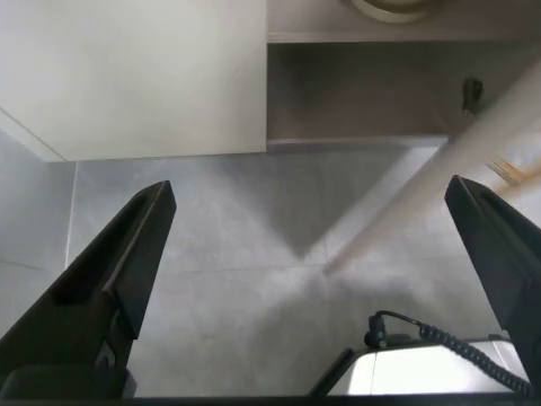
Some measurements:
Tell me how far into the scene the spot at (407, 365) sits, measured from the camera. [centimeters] roughly 50.5 centimeters
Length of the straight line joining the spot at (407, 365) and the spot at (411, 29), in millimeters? roughly 448 millimeters
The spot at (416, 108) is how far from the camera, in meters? roughly 0.709 meters
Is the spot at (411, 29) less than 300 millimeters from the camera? no
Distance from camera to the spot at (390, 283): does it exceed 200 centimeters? no
